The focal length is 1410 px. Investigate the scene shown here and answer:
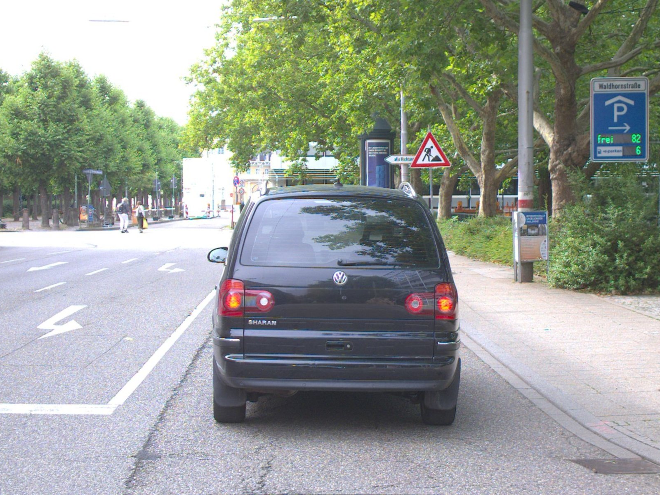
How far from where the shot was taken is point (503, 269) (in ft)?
96.5

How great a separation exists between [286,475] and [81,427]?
7.25 ft

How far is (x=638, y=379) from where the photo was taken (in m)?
13.0

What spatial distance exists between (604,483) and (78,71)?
241ft

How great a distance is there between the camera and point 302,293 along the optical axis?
9084mm

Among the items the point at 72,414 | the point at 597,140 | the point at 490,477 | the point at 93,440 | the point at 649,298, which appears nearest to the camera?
the point at 490,477

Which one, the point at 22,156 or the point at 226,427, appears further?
the point at 22,156

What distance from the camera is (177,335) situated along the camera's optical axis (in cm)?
1690

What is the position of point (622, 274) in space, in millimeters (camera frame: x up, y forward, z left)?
(-431, 22689, -4686)

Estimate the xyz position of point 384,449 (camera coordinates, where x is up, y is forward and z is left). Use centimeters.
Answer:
(-135, 952, -37)

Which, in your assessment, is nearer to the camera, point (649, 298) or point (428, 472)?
point (428, 472)

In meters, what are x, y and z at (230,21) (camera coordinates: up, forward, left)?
(11.72, 73.76, 5.20)

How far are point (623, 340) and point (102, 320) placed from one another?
671 centimetres

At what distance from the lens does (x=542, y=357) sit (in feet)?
48.7

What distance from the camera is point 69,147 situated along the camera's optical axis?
76849 millimetres

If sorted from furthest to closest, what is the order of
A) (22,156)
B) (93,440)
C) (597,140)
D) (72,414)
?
(22,156), (597,140), (72,414), (93,440)

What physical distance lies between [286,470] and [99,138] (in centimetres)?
7175

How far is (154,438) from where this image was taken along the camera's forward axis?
967 cm

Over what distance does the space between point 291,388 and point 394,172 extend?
169 feet

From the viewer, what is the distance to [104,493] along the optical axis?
7.94 metres

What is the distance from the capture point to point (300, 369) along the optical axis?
29.8ft

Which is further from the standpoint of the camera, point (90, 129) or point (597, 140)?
point (90, 129)

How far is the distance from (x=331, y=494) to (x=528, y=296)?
14541 millimetres
